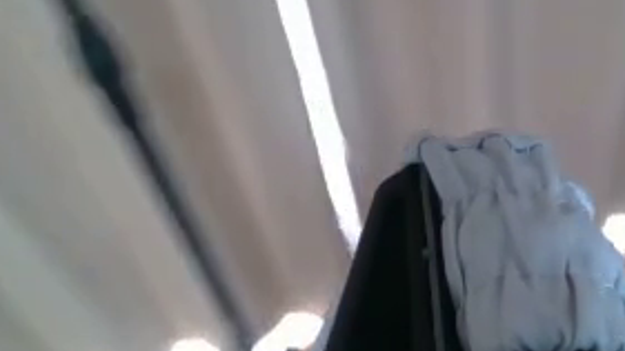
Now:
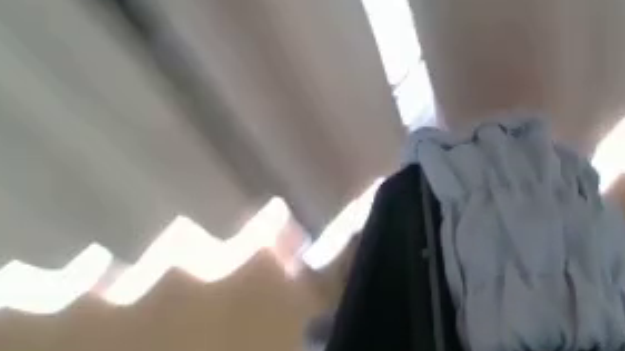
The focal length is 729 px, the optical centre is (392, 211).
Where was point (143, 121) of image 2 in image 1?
[79, 245]
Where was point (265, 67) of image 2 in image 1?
[206, 186]
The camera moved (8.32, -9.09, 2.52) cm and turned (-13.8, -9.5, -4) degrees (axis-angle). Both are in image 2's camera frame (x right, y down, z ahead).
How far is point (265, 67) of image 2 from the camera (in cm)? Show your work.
Match in image 1: (206, 186)
Lens distortion: small
With the camera's turn undone = (206, 186) rotated by (13.8, 9.5, 4) degrees = (335, -1)
Disparity in x = 335 − 265 = 70 px
Pixels from centre = 335 − 392 = -57 px
Depth = (focal length × move right − pixels from centre × move ahead) ÷ disparity = (729 × 8.32 − (-57) × 2.52) ÷ 70 = (6065.28 − (-143.64)) ÷ 70 = 6208.92 ÷ 70 = 88.7 cm
